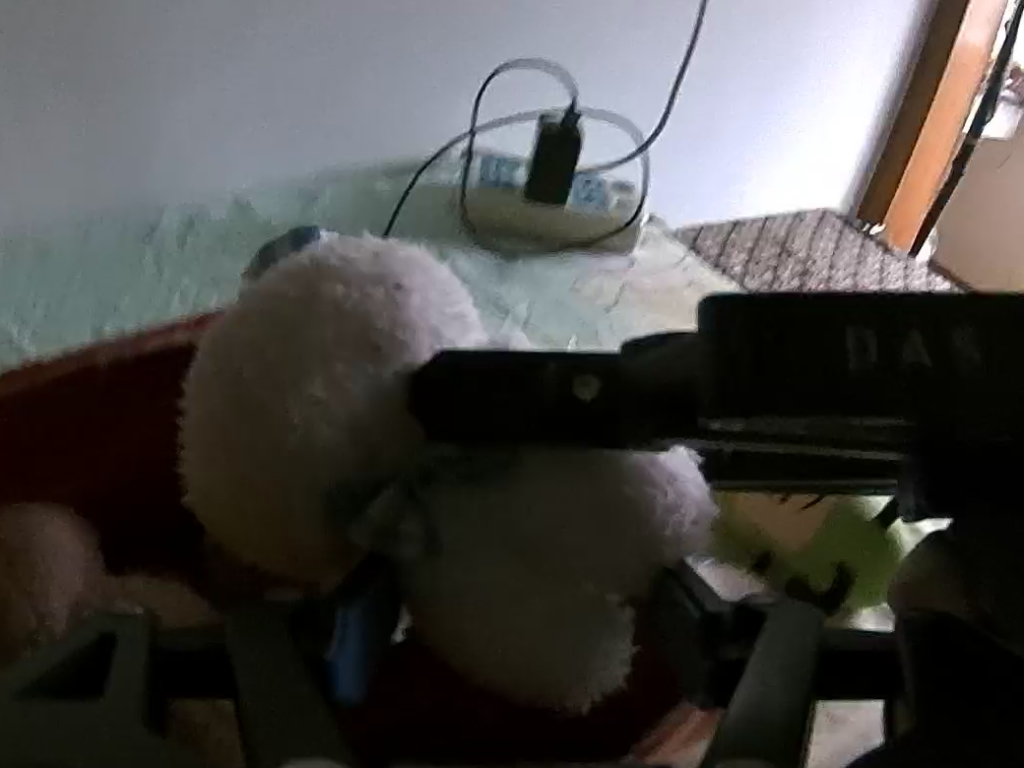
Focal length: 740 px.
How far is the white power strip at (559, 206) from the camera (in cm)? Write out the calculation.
Physical span ≈ 14.6 cm
Edge pixels: (470, 190), (643, 221)
Apparent span = √((643 - 470)² + (221 - 190)²) = 176 px
Distance = focal length · physical span / apparent span = 740 · 14.6 / 176 = 61.4 cm
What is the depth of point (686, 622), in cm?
10.9
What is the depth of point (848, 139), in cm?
117.6
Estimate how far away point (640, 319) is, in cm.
53.0
